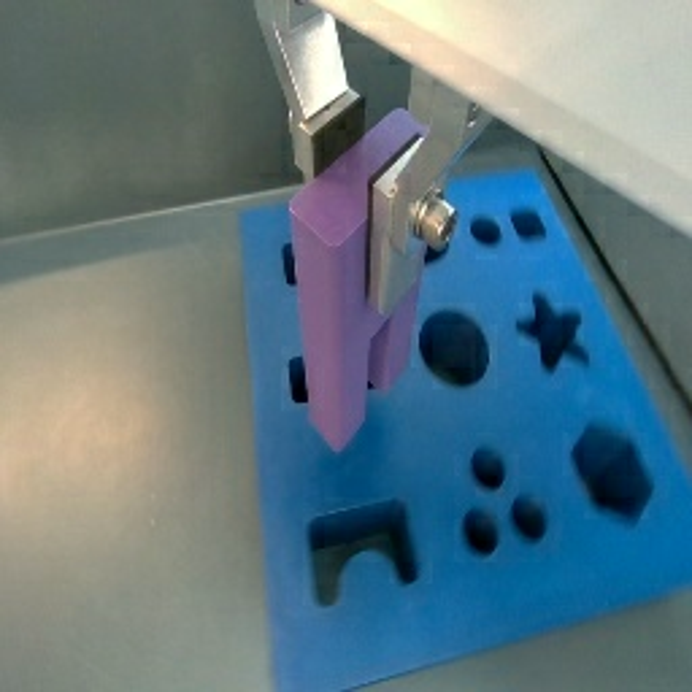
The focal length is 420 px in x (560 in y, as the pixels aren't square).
Can you tell how far the spot at pixel (598, 55) is from the camera? A rough figure will do.
6 centimetres
What distance is there between the spot at pixel (598, 55) and the spot at pixel (39, 252)? A rough figure will do.
39 centimetres
The spot at pixel (514, 663) is less than 11 centimetres from camera, true? Write 1 for yes and 0 for no.
0
does the spot at pixel (344, 285) exceed 5.8 centimetres in distance from the camera
Write 1 for yes and 0 for no.
1
Does the gap between the lens and the spot at pixel (39, 252) exceed 20 centimetres? Write 1 for yes and 0 for no.
1
What's the length of the vector from the spot at pixel (90, 604) to the spot at pixel (520, 417)? A rough figure will do.
25 centimetres
Report the depth value at the spot at pixel (285, 560). A rough figure will do.
20 centimetres
Determine the distance from the spot at pixel (514, 663) to the spot at pixel (285, 560). A rough figure will do.
14 centimetres
